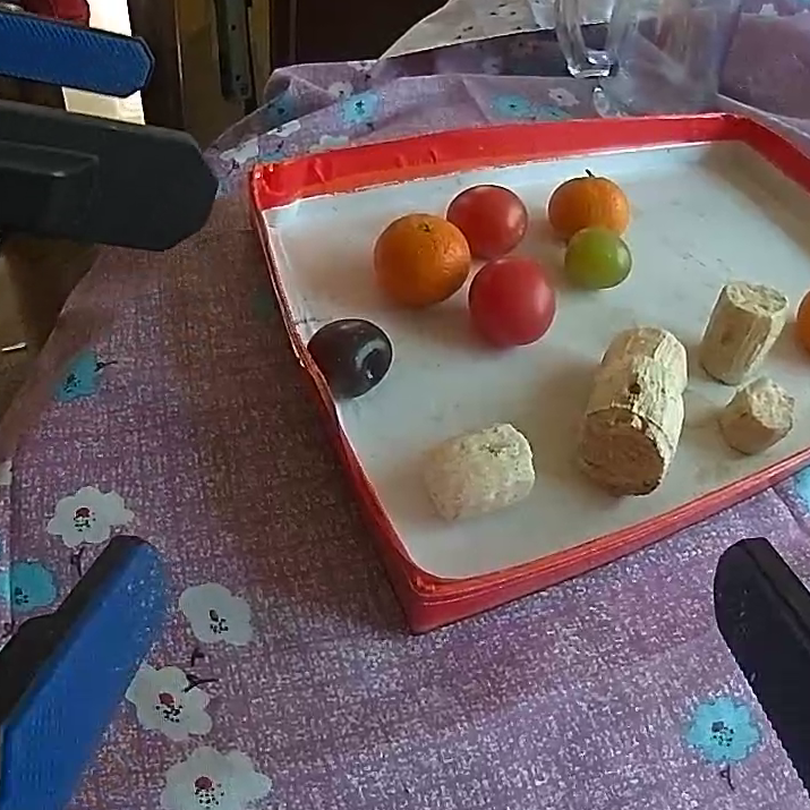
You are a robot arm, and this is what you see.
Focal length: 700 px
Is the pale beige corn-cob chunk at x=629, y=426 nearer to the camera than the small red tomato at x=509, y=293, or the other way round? pale beige corn-cob chunk
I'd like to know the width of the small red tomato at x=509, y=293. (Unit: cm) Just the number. 3.1
